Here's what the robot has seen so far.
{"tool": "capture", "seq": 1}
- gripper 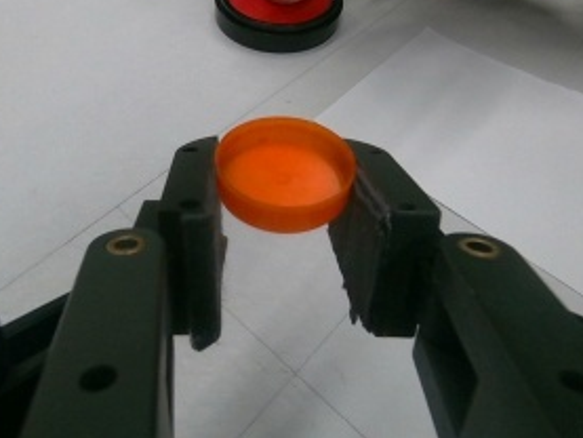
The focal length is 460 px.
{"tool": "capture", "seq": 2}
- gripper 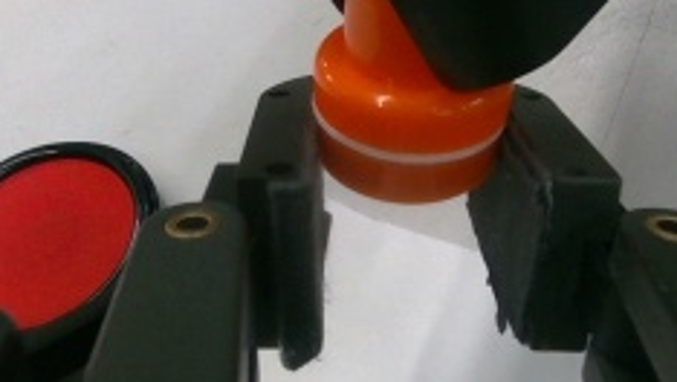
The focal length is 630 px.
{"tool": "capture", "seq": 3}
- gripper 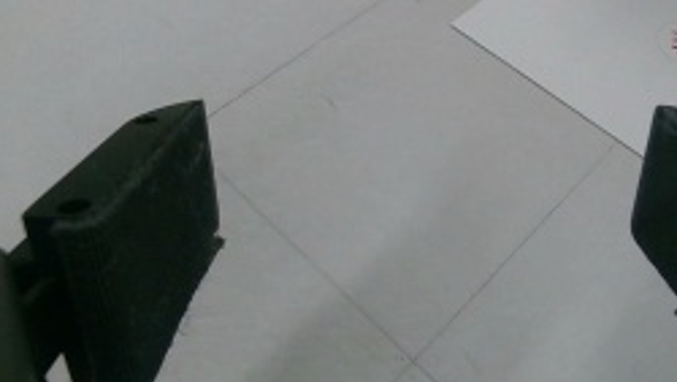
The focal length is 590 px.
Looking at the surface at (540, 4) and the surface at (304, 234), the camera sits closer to the surface at (304, 234).
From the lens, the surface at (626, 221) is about sixteen centimetres away.
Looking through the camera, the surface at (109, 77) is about nineteen centimetres away.
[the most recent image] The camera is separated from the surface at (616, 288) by fifteen centimetres.
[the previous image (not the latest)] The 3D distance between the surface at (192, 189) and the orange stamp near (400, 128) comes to thirteen centimetres.
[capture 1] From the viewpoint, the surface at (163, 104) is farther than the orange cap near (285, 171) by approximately ten centimetres.
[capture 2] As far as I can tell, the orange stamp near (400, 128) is eight centimetres from the camera.
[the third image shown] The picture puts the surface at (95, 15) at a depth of twenty centimetres.
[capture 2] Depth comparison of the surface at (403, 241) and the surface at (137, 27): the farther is the surface at (137, 27).
